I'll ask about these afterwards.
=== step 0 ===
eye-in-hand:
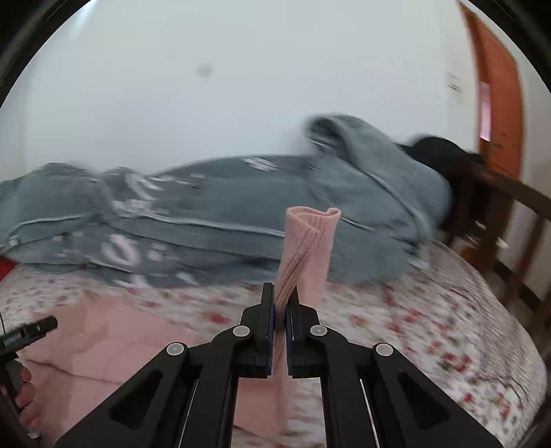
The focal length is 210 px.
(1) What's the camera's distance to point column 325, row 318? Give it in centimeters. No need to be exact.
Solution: About 35 cm.
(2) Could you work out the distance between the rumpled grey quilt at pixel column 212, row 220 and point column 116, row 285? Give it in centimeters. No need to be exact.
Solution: About 30 cm.
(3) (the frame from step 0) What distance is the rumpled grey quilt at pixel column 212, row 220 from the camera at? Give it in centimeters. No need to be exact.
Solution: About 39 cm.
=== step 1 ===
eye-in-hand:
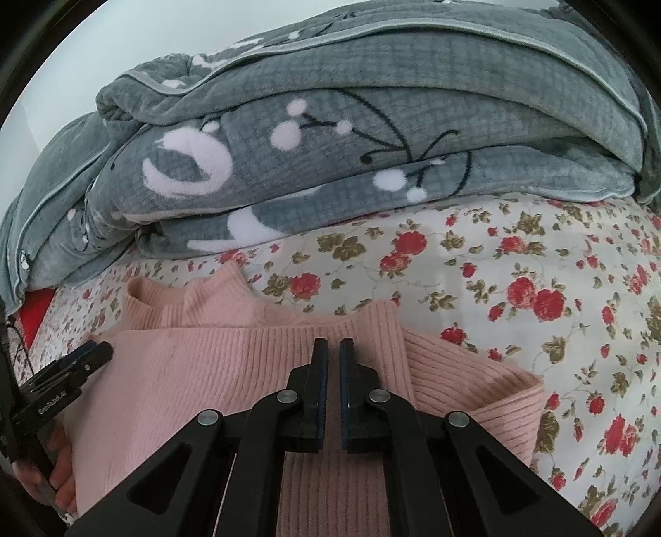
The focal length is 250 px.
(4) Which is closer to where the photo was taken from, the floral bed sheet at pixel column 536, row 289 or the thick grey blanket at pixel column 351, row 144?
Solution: The floral bed sheet.
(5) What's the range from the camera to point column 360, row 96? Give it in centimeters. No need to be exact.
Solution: About 13 cm.
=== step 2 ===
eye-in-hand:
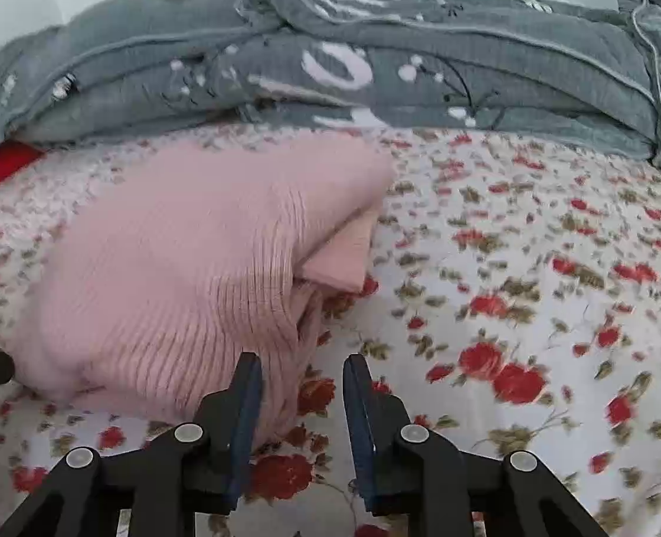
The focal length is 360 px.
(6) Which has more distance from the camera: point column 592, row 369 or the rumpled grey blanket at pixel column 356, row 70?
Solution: The rumpled grey blanket at pixel column 356, row 70.
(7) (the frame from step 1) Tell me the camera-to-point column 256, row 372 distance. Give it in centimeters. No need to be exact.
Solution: About 13 cm.
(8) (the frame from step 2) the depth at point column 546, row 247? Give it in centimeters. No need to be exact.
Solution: About 21 cm.
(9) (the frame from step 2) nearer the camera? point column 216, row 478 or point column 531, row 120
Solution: Point column 216, row 478.
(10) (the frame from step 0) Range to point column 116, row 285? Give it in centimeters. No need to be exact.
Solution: About 38 cm.
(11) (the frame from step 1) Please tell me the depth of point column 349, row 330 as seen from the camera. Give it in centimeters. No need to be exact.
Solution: About 13 cm.
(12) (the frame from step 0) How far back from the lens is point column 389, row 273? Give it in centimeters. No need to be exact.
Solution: About 37 cm.
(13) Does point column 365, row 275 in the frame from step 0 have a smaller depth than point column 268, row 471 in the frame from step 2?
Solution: No.
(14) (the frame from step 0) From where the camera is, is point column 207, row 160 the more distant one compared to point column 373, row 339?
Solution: Yes.
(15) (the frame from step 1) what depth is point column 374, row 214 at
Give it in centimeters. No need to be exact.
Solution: About 18 cm.
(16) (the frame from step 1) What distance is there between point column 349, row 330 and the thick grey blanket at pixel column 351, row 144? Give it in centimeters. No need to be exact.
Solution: About 12 cm.
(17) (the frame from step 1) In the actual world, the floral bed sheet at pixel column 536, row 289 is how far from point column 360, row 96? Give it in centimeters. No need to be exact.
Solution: About 16 cm.
